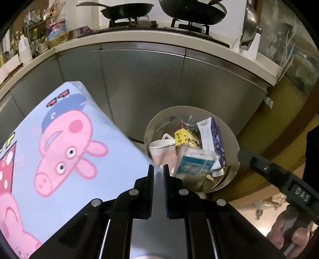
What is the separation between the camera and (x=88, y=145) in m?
0.174

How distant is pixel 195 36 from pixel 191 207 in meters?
0.502

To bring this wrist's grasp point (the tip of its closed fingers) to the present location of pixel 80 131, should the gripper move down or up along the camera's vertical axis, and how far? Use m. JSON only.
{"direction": "up", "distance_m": 0.044}

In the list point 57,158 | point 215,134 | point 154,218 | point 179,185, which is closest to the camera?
point 179,185

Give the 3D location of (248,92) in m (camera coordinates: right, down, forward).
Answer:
(0.358, -0.177, 0.359)

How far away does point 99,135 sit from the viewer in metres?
0.185

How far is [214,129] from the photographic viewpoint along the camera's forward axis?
9.90 inches

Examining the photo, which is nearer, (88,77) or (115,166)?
(115,166)

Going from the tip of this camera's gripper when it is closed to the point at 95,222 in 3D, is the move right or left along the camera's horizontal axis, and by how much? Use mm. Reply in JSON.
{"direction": "left", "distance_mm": 34}

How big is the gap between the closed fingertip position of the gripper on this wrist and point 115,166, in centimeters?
6.6

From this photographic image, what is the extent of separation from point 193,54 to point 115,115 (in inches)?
22.31

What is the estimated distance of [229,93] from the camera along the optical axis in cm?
40.1

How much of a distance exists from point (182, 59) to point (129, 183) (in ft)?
1.380

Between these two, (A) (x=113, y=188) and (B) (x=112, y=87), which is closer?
(A) (x=113, y=188)

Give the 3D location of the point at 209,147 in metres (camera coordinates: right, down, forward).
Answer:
(0.111, 0.022, 0.243)

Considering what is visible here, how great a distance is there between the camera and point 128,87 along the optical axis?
533mm

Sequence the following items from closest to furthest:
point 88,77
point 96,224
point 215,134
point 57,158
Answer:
point 96,224 < point 57,158 < point 215,134 < point 88,77

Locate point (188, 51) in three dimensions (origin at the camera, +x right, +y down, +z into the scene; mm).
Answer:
(105, -298, 337)

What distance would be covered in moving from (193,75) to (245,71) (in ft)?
0.667

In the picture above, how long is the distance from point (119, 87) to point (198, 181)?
0.538 meters

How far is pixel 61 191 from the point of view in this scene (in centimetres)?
12.8

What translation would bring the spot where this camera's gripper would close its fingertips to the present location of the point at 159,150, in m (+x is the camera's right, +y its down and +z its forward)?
(0.004, -0.008, 0.117)

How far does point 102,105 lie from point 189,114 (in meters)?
0.584

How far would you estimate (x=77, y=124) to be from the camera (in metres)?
0.193

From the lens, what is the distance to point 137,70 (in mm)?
453

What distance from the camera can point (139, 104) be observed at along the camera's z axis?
0.599m

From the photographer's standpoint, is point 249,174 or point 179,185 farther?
point 249,174
